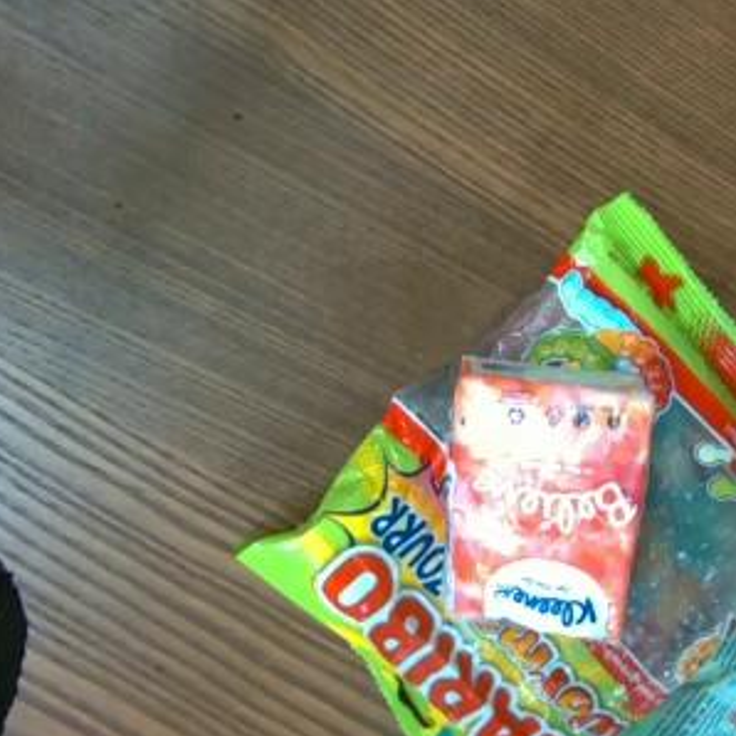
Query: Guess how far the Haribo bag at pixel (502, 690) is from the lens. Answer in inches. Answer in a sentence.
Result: Seen from the camera, the Haribo bag at pixel (502, 690) lies at a depth of 9.8 inches.
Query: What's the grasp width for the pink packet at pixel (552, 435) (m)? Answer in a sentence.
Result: In reality, the pink packet at pixel (552, 435) is 0.050 meters wide.
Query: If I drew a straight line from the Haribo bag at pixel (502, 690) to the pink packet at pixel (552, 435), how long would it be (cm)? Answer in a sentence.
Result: The estimated distance from the pink packet at pixel (552, 435) to the Haribo bag at pixel (502, 690) is 9.5 centimeters.
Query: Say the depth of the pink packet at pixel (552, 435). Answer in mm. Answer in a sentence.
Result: The pink packet at pixel (552, 435) is at a depth of 208 millimeters.
